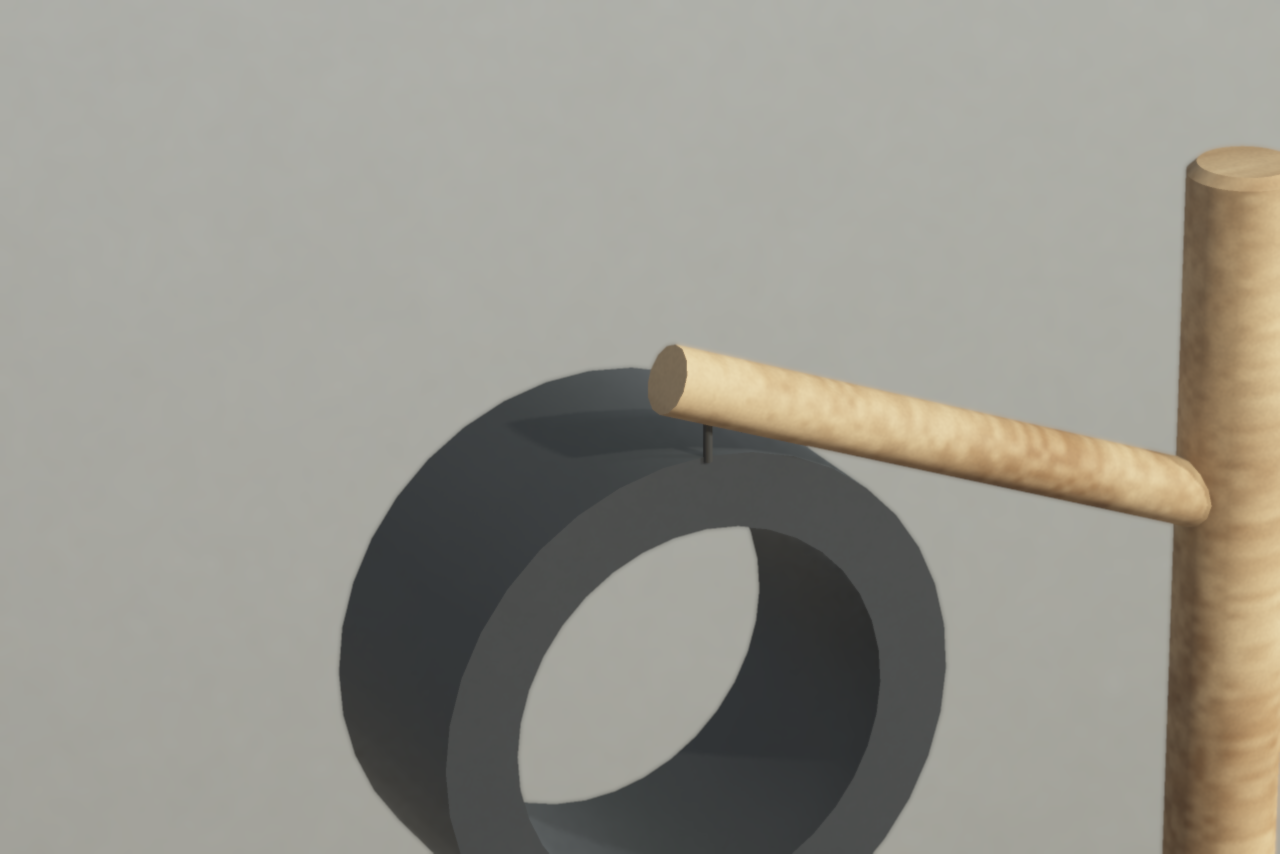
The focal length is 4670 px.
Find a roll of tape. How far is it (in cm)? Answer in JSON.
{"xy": [550, 540], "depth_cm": 83.6}
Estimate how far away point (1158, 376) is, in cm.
326.6
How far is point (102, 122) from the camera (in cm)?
301.3
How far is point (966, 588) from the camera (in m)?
3.29
